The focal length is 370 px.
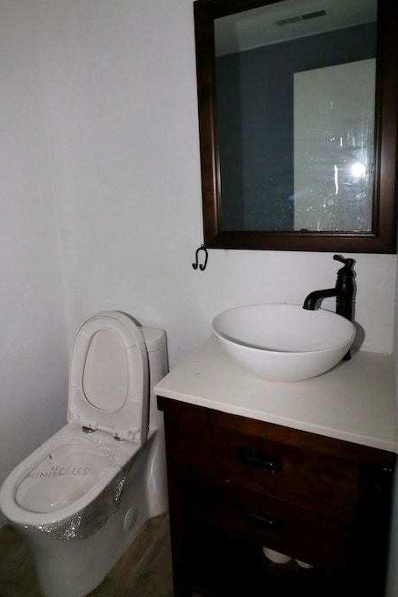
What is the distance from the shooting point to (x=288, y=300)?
1.41 m

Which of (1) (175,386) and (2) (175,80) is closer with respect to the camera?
(1) (175,386)

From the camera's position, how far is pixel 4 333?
1599 mm

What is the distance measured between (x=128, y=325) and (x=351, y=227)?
0.91 m

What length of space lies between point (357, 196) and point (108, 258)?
1.09 metres

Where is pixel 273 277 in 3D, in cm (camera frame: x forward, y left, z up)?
(140, -28, 9)

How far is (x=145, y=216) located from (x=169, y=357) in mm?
648

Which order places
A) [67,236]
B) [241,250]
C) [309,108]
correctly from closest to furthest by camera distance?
[309,108] → [241,250] → [67,236]

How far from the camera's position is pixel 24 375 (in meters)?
1.72

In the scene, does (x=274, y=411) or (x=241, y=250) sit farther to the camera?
(x=241, y=250)

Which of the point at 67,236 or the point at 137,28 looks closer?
the point at 137,28

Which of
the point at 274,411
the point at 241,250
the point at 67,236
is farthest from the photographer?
the point at 67,236

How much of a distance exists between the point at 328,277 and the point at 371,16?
0.84 m

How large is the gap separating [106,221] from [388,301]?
119 cm

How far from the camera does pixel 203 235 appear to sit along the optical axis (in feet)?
4.79

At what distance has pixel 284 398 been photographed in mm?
1058

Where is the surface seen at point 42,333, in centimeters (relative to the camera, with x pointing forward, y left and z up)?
(179, 77, -17)

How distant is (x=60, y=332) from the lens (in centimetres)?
190

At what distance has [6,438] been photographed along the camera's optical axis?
1684 mm

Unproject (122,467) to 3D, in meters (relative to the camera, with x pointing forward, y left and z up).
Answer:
(1.40, 0.28, -0.60)

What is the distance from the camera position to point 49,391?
187 centimetres

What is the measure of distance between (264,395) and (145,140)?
1088 mm

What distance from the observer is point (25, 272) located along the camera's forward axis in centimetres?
166
